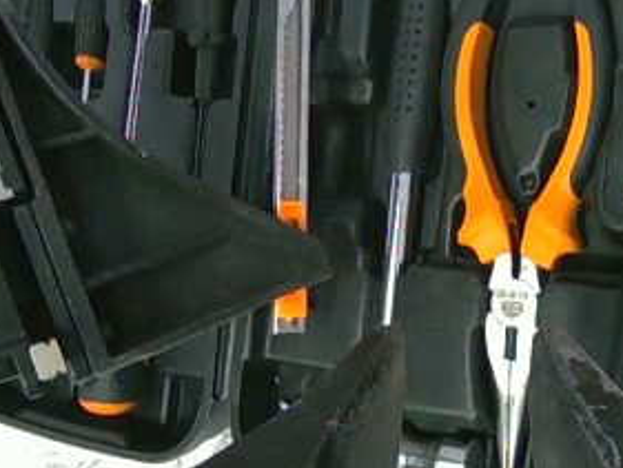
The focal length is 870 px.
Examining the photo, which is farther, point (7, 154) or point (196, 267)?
point (196, 267)

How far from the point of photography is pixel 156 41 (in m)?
0.359

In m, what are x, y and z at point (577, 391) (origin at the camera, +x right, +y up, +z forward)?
(0.033, -0.020, 0.105)

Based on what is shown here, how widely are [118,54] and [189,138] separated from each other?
52 millimetres

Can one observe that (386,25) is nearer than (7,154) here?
No

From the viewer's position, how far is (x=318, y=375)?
31.6 centimetres

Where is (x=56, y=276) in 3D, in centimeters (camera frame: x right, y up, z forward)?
(-6.3, -1.1, 23.3)

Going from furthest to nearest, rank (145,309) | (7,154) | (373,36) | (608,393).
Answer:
(373,36) → (145,309) → (7,154) → (608,393)

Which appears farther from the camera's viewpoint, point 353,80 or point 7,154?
point 353,80

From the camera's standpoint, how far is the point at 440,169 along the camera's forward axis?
305 millimetres

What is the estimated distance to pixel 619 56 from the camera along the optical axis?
0.252 metres

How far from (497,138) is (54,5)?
0.210 metres

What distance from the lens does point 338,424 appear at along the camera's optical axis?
0.325 ft

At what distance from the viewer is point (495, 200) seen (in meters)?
0.274

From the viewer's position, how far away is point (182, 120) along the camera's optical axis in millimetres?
350

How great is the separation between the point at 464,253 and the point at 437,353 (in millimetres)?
36

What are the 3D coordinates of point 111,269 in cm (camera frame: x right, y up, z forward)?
(-5.4, -1.0, 25.1)

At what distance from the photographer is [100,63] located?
379 mm

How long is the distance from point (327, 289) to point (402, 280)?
0.097 feet

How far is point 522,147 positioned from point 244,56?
0.108 m

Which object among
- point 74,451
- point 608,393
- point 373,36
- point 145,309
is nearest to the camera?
point 608,393

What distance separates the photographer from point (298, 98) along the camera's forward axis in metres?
0.290

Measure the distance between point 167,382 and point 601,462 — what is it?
296 millimetres
